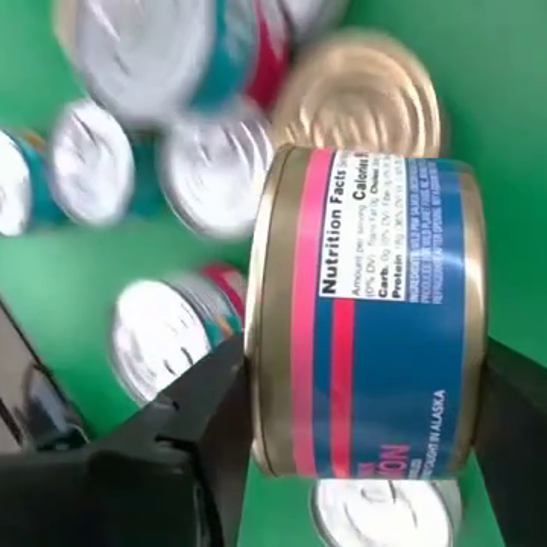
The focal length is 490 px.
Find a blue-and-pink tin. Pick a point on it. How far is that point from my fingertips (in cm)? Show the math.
Where the fingertips would meet: at (360, 355), depth ~ 10.9 cm
Blue-and-pink tin: at (369, 310), depth ~ 8.9 cm
Forward = object depth - fingertip depth = 8.9 - 10.9 = -2.0 cm
Right of the fingertips ~ 0.0 cm
Down from the fingertips ~ -1.1 cm
Total distance = sqrt(forward**2 + right**2 + down**2) = sqrt((-2.0)**2 + 0.0**2 + (-1.1)**2) = 2.3 cm
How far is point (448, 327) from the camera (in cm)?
9.0
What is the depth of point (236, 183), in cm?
28.1
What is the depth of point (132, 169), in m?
0.317
